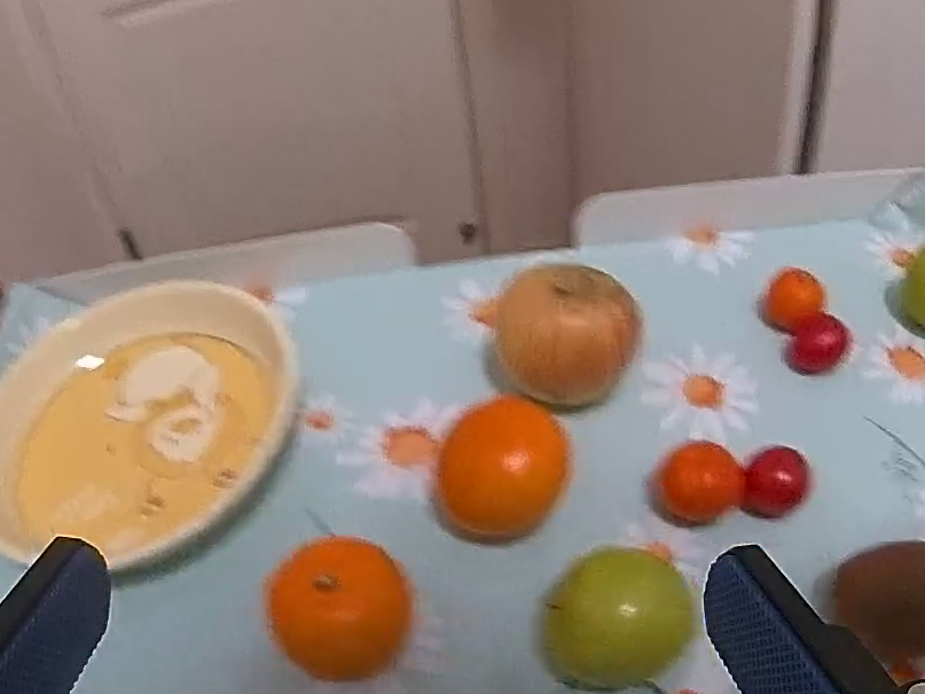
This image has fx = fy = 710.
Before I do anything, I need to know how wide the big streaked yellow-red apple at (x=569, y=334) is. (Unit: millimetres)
Roughly 68 millimetres.
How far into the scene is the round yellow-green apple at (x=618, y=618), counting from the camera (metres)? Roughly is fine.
That's 0.22 metres.
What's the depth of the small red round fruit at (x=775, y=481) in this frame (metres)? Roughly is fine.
About 0.27 metres.
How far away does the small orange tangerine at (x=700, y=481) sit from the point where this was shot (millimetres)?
The small orange tangerine at (x=700, y=481) sits about 273 millimetres away.
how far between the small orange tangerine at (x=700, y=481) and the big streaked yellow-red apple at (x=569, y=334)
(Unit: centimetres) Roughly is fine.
Around 9 centimetres, point to point.
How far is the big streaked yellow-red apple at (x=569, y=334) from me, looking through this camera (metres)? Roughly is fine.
The depth is 0.31 metres.
